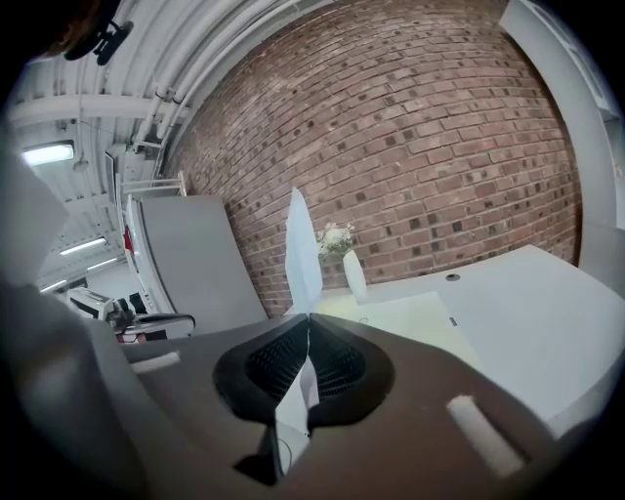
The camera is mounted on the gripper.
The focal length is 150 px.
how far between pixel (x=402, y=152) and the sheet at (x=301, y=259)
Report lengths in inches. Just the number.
25.3
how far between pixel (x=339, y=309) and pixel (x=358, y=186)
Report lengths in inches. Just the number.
20.6
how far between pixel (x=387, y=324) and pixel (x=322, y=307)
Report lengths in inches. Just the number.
11.8
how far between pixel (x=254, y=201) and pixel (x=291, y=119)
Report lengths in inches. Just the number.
19.9
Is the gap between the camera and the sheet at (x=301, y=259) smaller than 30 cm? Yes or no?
yes
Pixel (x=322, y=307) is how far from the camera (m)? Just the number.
0.628
